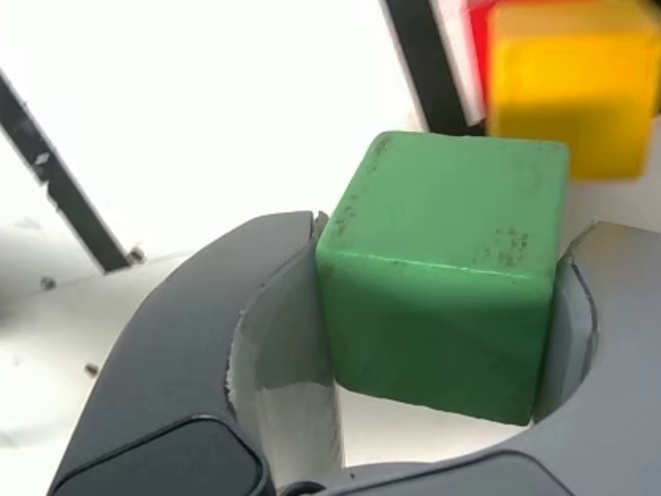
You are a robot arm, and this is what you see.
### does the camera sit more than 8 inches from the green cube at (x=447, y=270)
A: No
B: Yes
A

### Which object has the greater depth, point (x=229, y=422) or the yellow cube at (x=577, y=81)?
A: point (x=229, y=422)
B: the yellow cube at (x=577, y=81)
B

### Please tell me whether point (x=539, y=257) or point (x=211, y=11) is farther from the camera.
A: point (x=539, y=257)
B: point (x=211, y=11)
B

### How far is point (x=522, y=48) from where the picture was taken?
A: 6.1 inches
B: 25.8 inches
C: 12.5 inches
A

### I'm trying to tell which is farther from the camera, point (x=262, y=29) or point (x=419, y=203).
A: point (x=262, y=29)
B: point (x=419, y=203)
A

